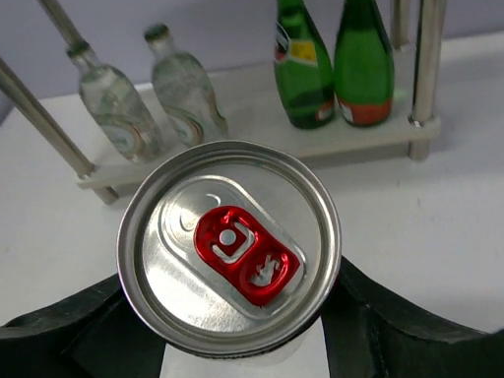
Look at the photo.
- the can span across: 0.051 metres
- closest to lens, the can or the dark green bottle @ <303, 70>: The can
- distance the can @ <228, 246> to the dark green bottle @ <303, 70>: 0.377 metres
